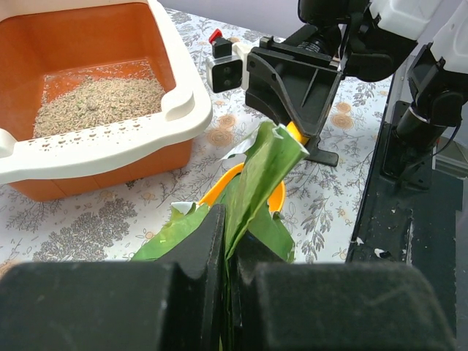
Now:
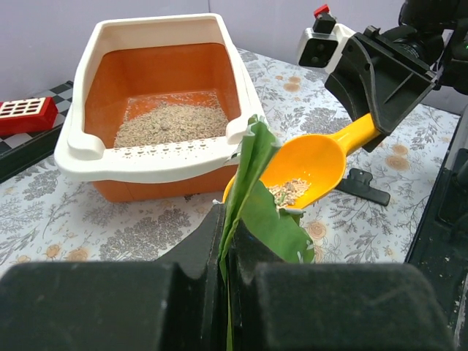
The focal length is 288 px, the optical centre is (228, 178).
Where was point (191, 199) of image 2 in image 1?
[135, 185]
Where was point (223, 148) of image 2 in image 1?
[160, 127]
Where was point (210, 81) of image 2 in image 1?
[139, 48]
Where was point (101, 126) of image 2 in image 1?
[11, 112]
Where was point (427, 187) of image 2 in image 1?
[371, 143]
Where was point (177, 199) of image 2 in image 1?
[118, 188]
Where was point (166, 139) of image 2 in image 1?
[96, 120]
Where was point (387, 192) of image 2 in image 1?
[335, 152]
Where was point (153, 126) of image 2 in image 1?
[78, 106]
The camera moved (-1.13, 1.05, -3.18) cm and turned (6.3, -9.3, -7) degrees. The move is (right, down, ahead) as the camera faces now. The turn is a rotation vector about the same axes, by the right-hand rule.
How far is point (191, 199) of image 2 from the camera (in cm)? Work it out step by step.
Match in image 1: (135, 185)
Lens distortion: small
With the camera's turn undone = (135, 185) rotated by (-6.3, 9.3, 7) degrees = (182, 208)
Parallax in x = 182 - 191 = -9 px, too small to triangulate
Estimated depth ≈ 44.9 cm
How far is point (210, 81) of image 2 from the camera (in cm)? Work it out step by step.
Match in image 1: (139, 48)
Lens distortion: small
With the camera's turn undone = (139, 48) rotated by (-6.3, 9.3, 7) degrees = (204, 81)
Parallax in x = 204 - 210 = -6 px, too small to triangulate
Estimated depth ≈ 64.9 cm
